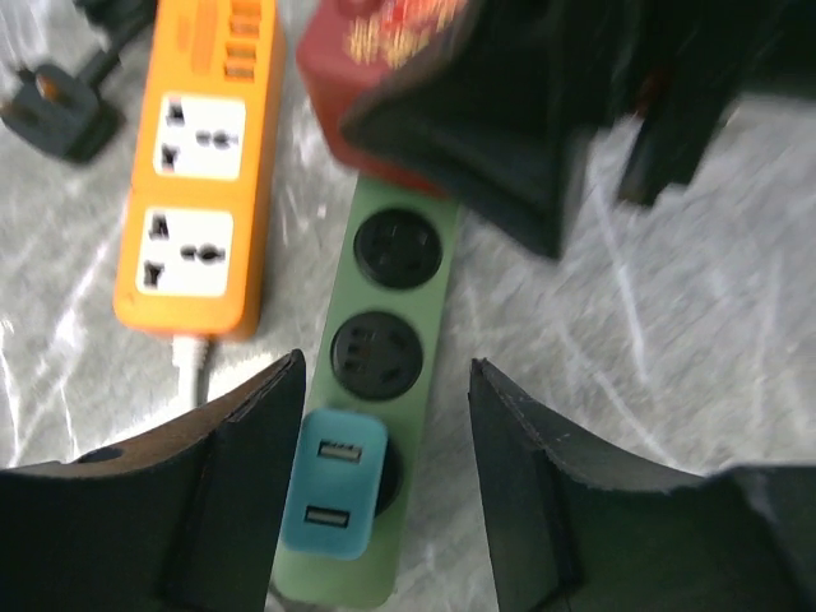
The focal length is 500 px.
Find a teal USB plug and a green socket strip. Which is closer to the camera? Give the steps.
Teal USB plug: at (329, 509), depth ≈ 15.1 cm
Green socket strip: at (313, 579), depth ≈ 17.7 cm
Compare the depths: 15.1 < 17.7
Answer: teal USB plug
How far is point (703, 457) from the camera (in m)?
0.237
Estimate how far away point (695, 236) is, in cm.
25.9
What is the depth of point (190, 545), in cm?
7.4
